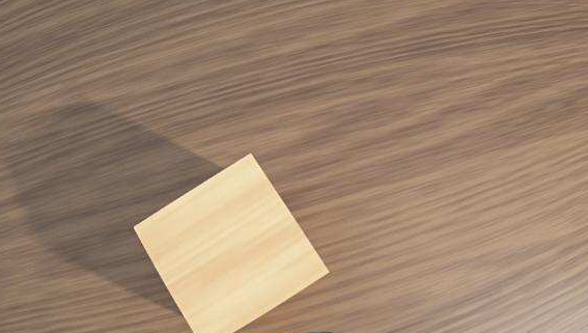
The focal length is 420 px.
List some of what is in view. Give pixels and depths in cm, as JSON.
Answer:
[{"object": "block", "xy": [229, 251], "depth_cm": 14.5}]

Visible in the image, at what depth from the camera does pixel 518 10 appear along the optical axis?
0.800 ft

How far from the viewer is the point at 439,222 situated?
0.203 m

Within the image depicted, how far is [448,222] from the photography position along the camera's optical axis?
7.99 inches

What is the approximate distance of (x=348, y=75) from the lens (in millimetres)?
224

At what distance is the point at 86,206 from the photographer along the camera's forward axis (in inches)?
7.87

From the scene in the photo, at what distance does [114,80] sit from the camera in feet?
0.724

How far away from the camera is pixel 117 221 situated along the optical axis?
0.198 metres

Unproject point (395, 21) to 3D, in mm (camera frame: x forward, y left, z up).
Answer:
(236, -61, 86)

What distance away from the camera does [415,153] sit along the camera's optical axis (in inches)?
8.37

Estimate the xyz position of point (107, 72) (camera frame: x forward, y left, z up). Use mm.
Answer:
(222, 107, 56)
